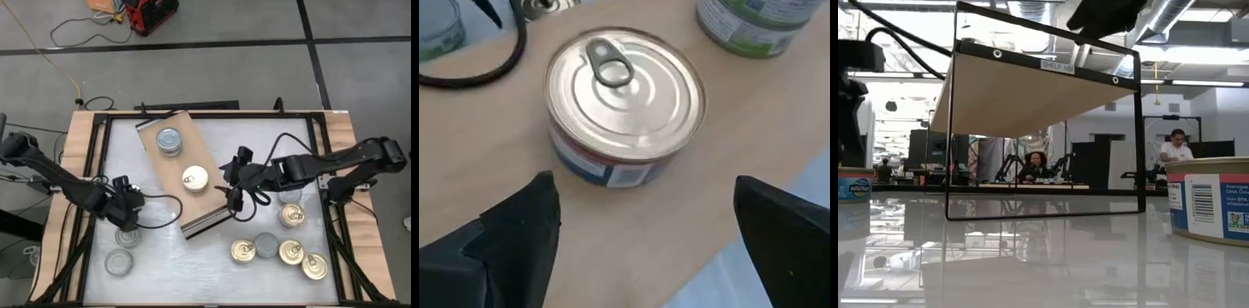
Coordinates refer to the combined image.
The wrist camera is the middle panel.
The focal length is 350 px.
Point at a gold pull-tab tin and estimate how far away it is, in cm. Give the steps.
Location: (627, 104)
Endpoints: (560, 49), (671, 156)
Size in the image = √((671 − 560)² + (156 − 49)²) = 154 px
Physical size ≈ 8.2 cm
Distance from the camera = focal length × physical size / size in the image = 350 × 8.2 / 154 = 18.6 cm
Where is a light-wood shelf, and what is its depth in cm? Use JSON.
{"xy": [473, 158], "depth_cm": 19.6}
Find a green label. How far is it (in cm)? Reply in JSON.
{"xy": [744, 5], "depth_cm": 23.8}
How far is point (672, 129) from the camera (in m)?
0.174
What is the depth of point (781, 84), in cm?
26.7
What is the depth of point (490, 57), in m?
0.234
